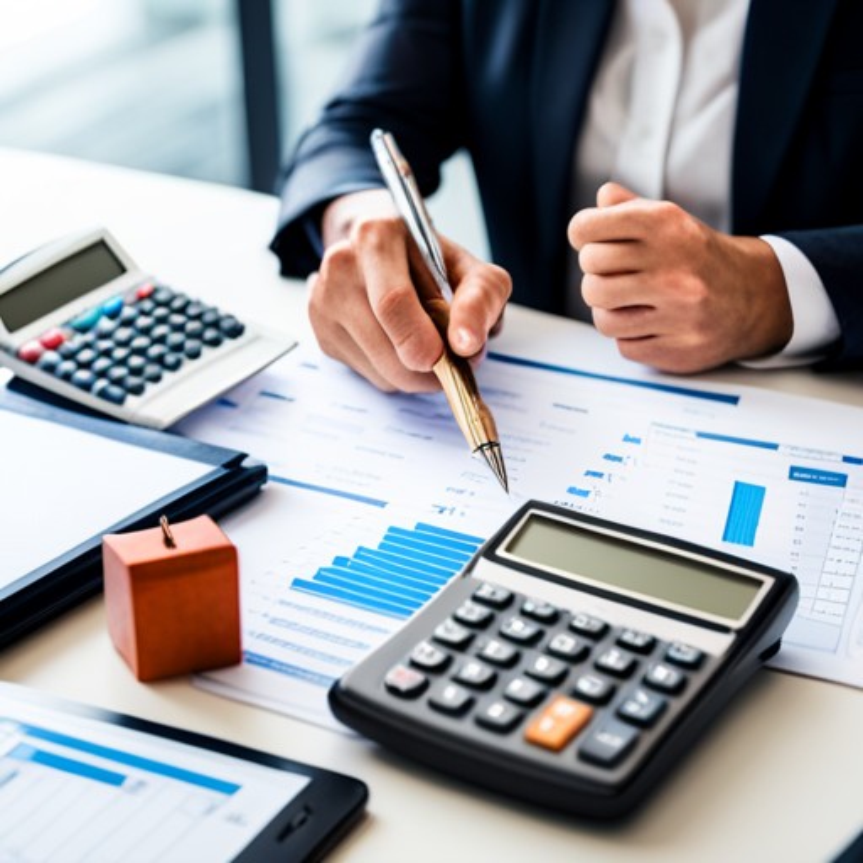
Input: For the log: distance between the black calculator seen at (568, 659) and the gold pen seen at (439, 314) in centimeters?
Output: 22.3 cm
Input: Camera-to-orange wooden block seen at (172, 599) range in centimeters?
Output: 70.6 cm
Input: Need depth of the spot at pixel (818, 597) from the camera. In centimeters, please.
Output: 76.3 cm
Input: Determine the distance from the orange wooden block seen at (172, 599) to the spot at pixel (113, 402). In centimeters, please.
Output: 16.5 cm
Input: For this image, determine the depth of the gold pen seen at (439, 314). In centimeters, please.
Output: 87.9 cm
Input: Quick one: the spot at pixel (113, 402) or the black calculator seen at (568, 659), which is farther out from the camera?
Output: The spot at pixel (113, 402)
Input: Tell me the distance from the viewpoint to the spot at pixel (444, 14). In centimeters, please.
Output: 112.3 cm
